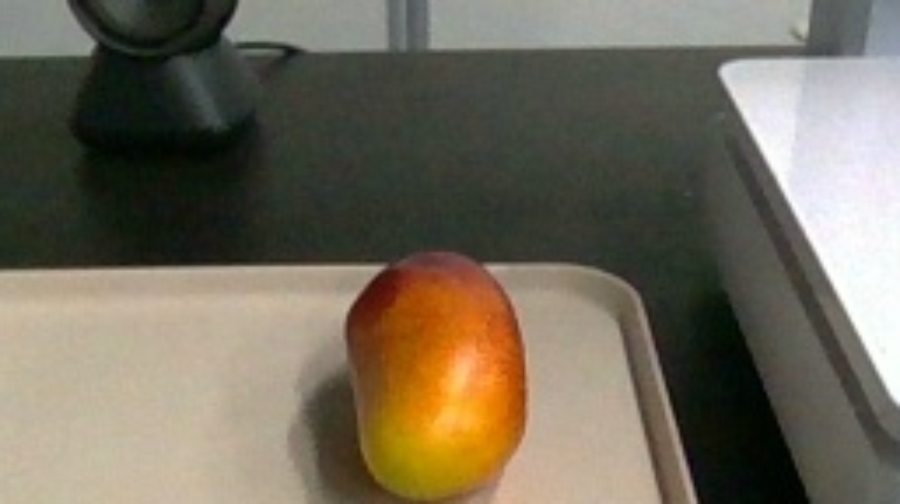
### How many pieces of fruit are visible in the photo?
One piece of fruit

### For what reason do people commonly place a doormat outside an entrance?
People commonly place a doormat outside an entrance so that dirt and moisture can be wiped from shoes before entering.

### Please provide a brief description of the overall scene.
A dark tabletop holds a beige tray on which a red, orange and yellow mango rests. A black device with a rounded head and a flared base stands behind the tray on the left. A white object with a flat, glossy top is partly visible on the right.

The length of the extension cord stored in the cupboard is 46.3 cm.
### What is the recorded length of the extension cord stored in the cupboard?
The recorded length of the extension cord is 46.3 cm.

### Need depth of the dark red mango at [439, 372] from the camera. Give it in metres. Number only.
0.447

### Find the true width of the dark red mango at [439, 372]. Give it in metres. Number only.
0.058

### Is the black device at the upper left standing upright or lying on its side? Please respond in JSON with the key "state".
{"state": "upright"}

